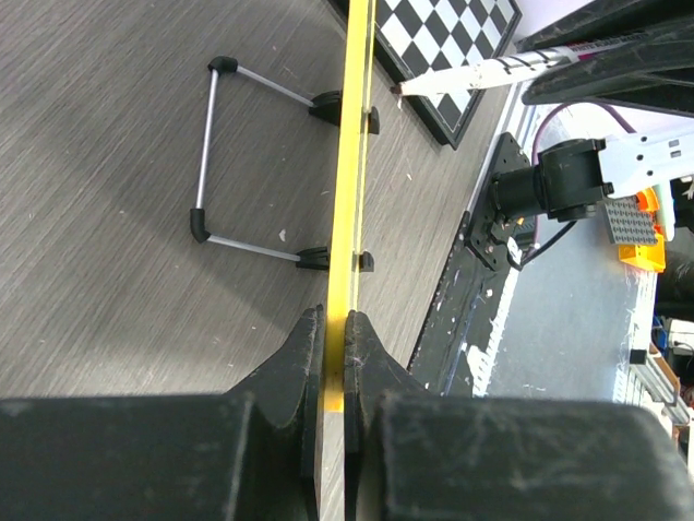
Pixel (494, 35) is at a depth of 64.8cm.
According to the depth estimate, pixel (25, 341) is 27.5cm from the camera.
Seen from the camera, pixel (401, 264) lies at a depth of 49.8cm.
